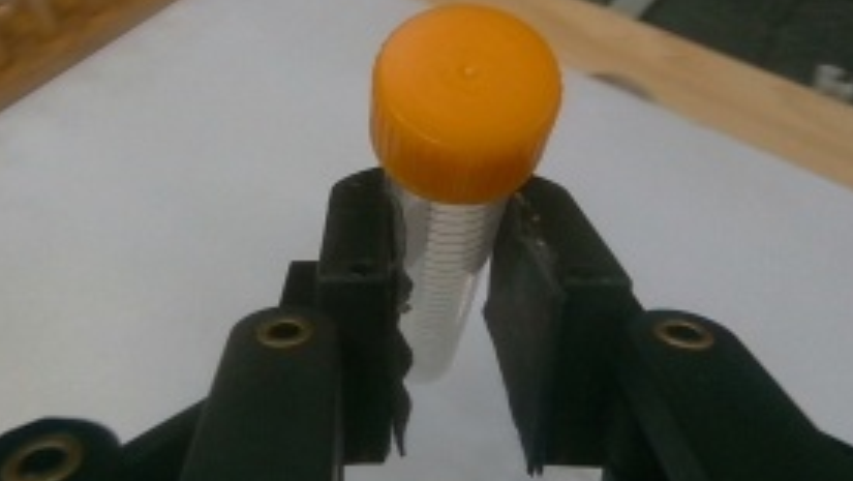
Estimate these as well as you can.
width across the orange cap at <466, 76>:
17 mm
